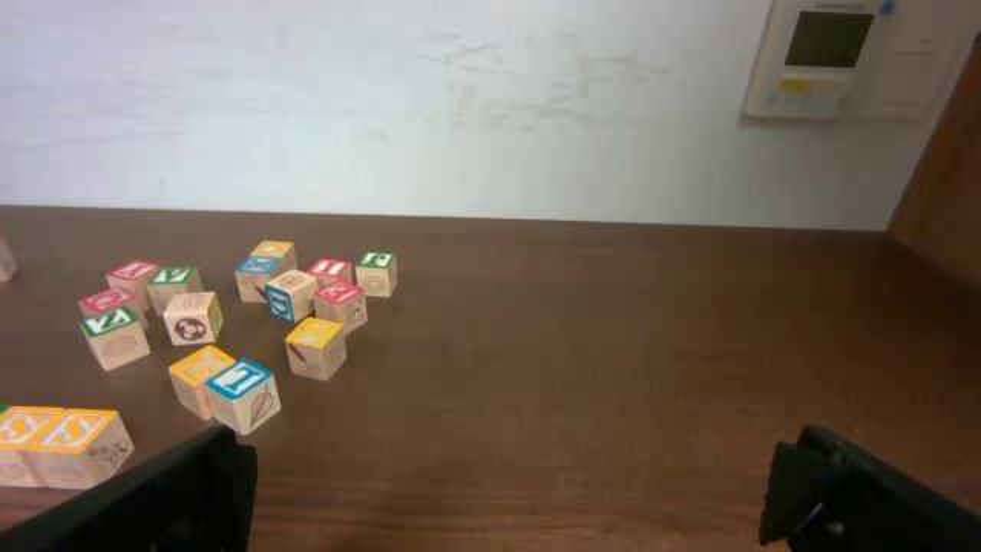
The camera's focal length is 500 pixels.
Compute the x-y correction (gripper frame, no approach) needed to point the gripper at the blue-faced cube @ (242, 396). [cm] Left: 14.8 centimeters, then down: 11.9 centimeters
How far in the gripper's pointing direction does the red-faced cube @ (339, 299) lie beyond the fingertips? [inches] About 11.0 inches
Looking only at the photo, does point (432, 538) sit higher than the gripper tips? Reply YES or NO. NO
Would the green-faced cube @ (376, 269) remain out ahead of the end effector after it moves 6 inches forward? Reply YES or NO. YES
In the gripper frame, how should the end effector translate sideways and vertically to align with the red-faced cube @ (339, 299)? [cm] Left: 11.8 centimeters, then down: 11.1 centimeters
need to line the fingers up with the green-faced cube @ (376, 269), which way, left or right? Left
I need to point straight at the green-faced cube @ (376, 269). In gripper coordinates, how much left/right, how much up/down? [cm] Left: 10.0 centimeters, then down: 10.8 centimeters
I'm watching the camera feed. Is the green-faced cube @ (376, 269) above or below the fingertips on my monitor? Above
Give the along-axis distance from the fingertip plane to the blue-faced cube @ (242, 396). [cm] About 16.8 centimeters
